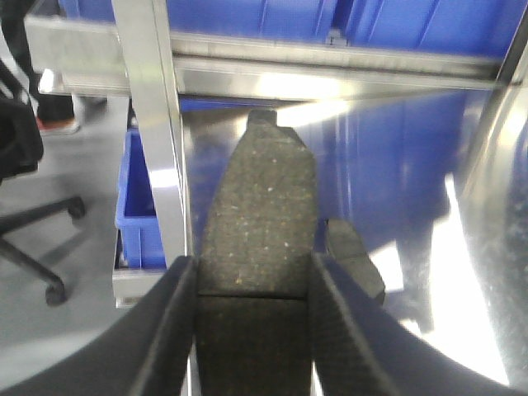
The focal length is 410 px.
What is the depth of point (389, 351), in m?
0.069
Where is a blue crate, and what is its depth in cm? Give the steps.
Location: (450, 26)
Edges: (340, 28), (516, 28)
Size in the image = 516 - 340 = 176 px
True size ~ 29.0 cm
Distance = focal length * true size / size in the image = 410 * 29.0 / 176 = 67.6 cm
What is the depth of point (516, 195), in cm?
47.6
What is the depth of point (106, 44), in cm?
57.0
